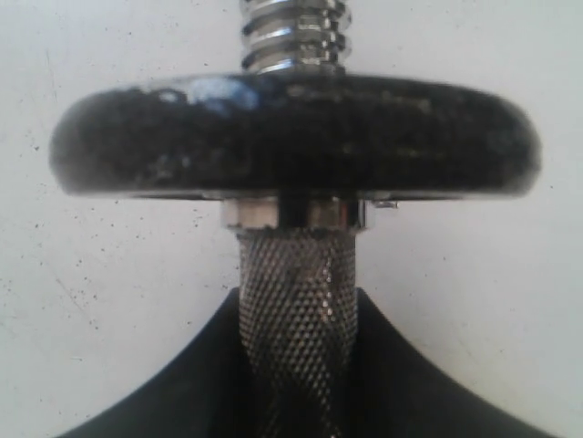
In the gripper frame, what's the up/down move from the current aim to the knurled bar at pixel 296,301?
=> Up 1.0 in.
